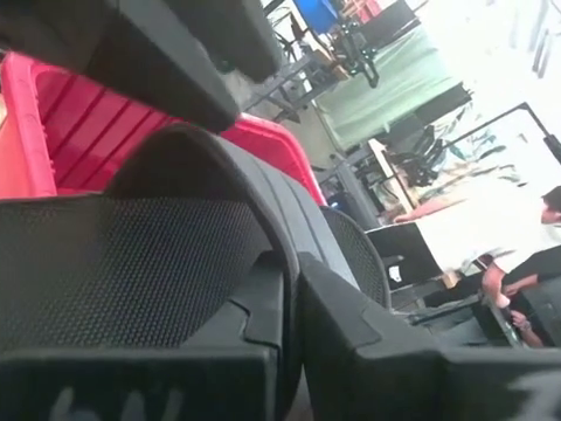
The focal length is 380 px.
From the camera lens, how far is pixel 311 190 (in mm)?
613

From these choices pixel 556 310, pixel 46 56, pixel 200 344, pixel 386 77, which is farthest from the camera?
pixel 386 77

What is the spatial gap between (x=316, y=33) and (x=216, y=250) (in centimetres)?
368.4

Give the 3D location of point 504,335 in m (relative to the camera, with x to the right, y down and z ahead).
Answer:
(1.587, 0.888, 2.853)

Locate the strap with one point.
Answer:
[222, 176]

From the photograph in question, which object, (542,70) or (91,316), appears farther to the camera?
(542,70)

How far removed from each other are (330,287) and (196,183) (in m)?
0.078

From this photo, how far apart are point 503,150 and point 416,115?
0.928m

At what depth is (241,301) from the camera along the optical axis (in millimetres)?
72

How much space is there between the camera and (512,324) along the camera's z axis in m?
3.081

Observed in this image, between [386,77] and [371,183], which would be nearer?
[371,183]

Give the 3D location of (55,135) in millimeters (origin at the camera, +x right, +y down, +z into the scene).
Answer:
(-246, -83, 395)

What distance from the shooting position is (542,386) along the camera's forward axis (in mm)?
38

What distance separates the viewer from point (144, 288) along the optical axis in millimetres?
123

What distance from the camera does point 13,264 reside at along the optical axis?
0.385 ft

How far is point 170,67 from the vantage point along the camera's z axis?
0.298 feet

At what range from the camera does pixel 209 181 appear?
14.1 cm

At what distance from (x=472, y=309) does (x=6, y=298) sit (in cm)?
345.5
